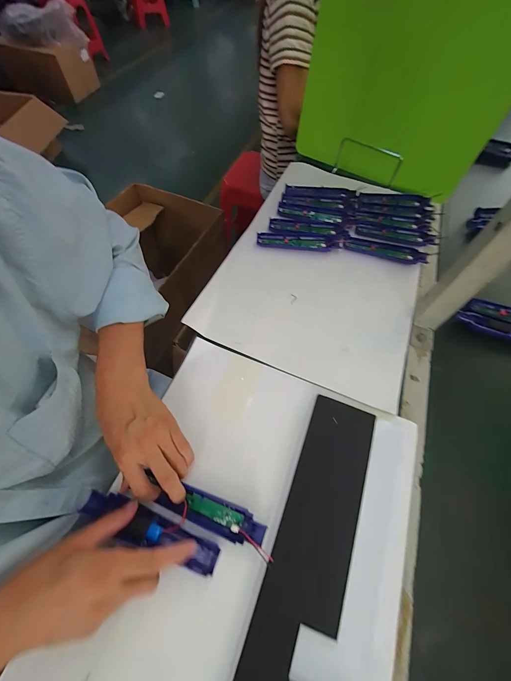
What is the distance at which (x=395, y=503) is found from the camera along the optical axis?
36.3 centimetres

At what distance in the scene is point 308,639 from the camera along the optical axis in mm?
296

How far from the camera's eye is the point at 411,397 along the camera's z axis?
44.4cm

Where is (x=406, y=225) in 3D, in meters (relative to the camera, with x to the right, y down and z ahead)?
(0.346, -0.262, 0.623)

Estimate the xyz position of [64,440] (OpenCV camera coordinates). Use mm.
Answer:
(-209, 109, 313)

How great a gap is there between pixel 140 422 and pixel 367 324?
39.3 centimetres

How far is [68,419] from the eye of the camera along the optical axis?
0.31 m

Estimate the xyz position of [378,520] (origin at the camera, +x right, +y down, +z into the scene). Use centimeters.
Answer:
(16.0, 23.1, 35.5)

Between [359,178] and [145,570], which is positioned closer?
[145,570]

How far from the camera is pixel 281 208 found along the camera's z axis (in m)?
0.61

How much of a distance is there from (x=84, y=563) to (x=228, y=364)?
278mm

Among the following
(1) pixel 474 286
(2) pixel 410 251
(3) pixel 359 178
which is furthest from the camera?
(3) pixel 359 178

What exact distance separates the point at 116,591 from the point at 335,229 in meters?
0.65

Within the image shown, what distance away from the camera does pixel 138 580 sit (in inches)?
10.91

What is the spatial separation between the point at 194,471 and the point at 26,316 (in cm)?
27.8

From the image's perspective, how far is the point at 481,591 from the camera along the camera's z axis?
1.207ft

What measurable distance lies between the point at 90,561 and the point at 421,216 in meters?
0.83

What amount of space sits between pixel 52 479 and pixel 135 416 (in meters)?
0.12

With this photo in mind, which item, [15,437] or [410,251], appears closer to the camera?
[15,437]

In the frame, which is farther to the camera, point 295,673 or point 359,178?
point 359,178

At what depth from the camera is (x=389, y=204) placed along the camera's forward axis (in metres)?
0.66

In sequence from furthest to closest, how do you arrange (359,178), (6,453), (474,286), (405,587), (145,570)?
(359,178) → (474,286) → (405,587) → (145,570) → (6,453)

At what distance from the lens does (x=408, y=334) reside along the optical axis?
49.5cm
